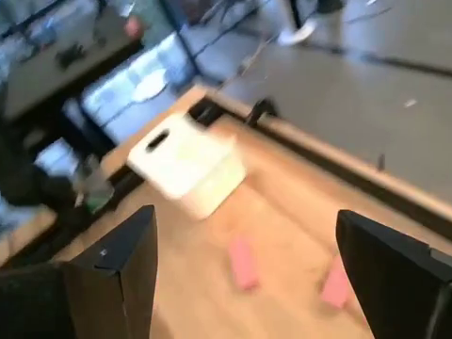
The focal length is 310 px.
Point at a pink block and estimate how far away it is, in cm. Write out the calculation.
Pixel: (239, 250)
Endpoints: (230, 266), (253, 260)
Size in pixels = √((253 - 230)² + (266 - 260)²) = 24 px
True size ≈ 3.4 cm
Depth = focal length · true size / size in pixels = 310 · 3.4 / 24 = 43.9 cm
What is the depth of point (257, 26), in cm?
288.5
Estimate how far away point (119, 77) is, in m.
3.14
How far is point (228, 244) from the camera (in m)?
0.46
